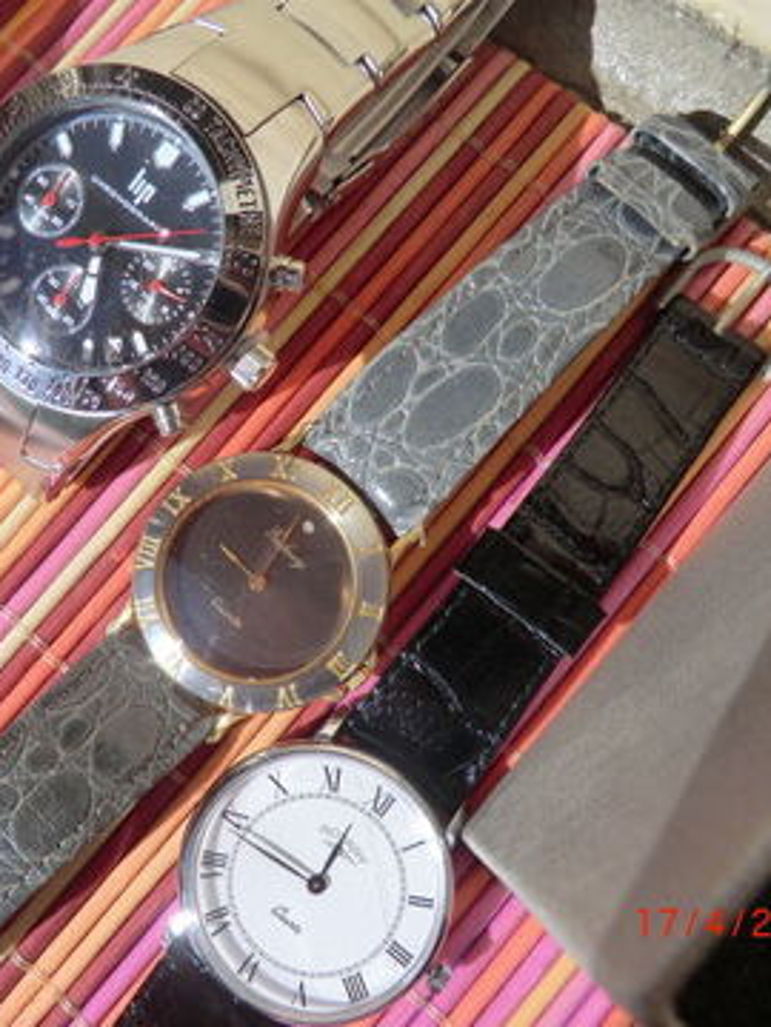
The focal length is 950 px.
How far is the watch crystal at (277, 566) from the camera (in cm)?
12.7
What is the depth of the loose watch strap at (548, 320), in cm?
13.2
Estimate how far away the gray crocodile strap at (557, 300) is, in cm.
13.2
